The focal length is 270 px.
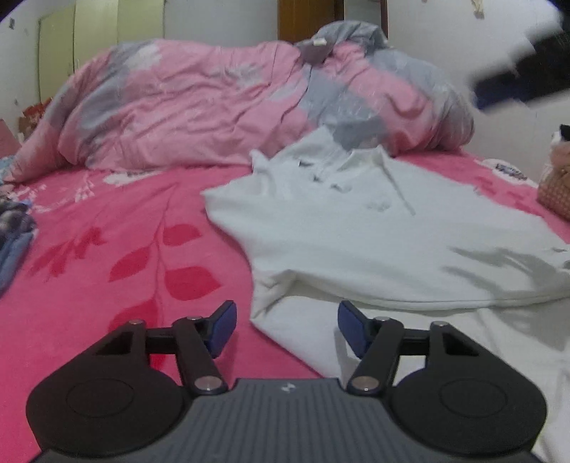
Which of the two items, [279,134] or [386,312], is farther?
[279,134]

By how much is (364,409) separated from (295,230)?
0.216 metres

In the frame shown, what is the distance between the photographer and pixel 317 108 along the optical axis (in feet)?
1.639

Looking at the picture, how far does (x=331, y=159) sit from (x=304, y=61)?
462 mm

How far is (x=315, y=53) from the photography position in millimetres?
637

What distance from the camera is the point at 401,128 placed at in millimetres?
505

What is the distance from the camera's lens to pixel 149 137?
49.7cm

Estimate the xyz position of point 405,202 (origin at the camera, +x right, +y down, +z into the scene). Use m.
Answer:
(0.163, -0.053, 0.334)

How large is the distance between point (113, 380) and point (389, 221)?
28.4cm

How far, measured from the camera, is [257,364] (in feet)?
0.496

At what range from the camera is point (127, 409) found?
43 mm

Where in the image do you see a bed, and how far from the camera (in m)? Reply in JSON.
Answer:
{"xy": [107, 256], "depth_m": 0.245}

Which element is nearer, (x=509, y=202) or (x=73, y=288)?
(x=73, y=288)

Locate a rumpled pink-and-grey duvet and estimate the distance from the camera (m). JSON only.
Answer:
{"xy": [214, 107], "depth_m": 0.518}

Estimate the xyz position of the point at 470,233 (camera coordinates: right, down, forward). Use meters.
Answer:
(0.212, -0.008, 0.253)

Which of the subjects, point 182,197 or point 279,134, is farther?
point 279,134

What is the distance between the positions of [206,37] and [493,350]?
2589 millimetres

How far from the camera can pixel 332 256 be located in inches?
8.73

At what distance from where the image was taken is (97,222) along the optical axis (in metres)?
0.312
